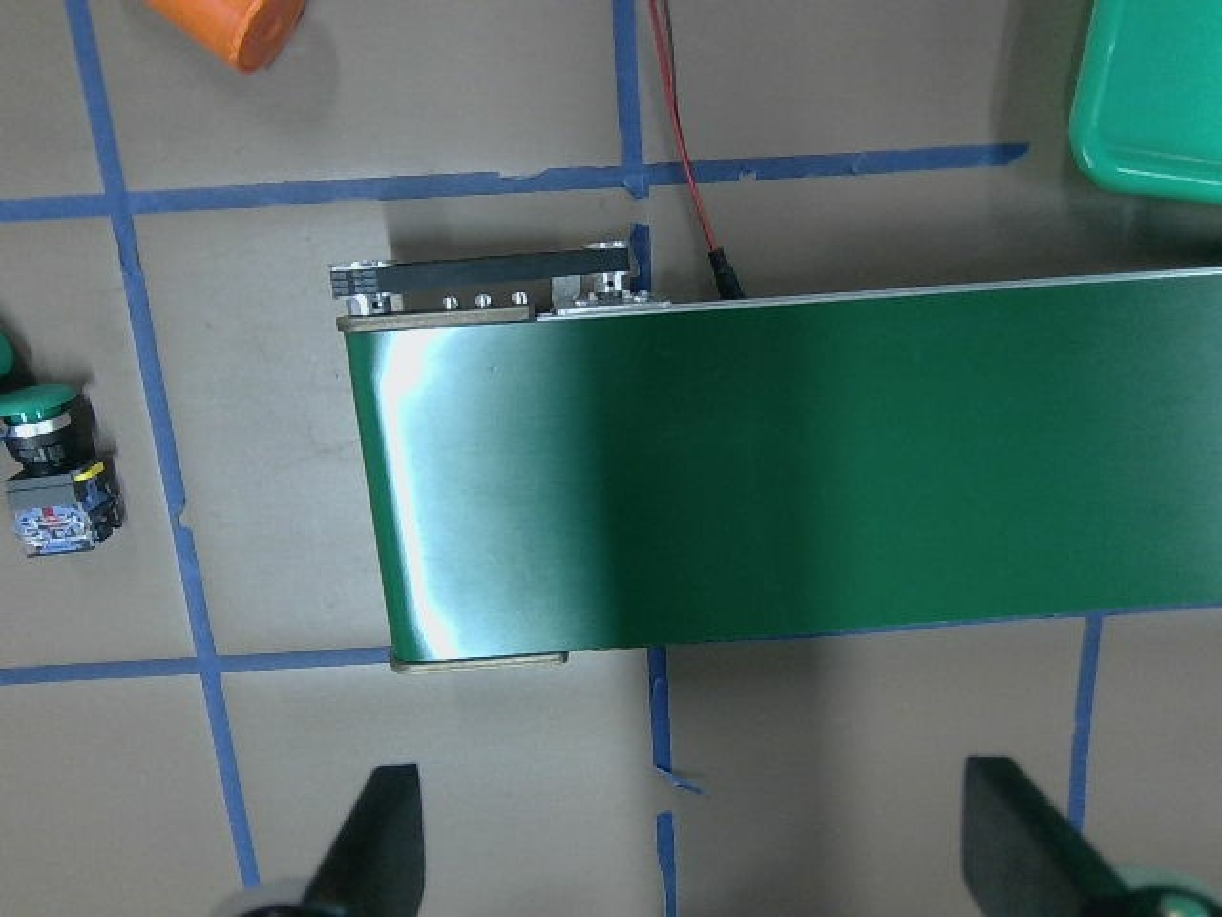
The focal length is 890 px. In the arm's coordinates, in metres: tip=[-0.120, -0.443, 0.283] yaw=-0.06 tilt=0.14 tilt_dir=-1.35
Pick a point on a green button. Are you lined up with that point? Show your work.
Green button: pixel (41, 409)
Spot straight below the gripper: (627, 472)
Error right in the image ~ -0.266 m
Error up in the image ~ 0.026 m
Image right, in the arm's axes = (cos(yaw), sin(yaw)) = (cos(-0.06), sin(-0.06)) = (0.998, -0.060)
Image up, in the arm's axes = (-sin(yaw), cos(yaw)) = (0.060, 0.998)
Move = error right * image right + error up * image up = -0.266 * (0.998, -0.060) + 0.026 * (0.060, 0.998) = (-0.264, 0.042) m
Target = tip + move = (-0.120, -0.443) + (-0.264, 0.042) = (-0.384, -0.401) m
Length of the move = sqrt((-0.264)**2 + 0.042**2) = 0.267 m
Lined up (within 0.02 m)? 0.267 >= 0.02, so no
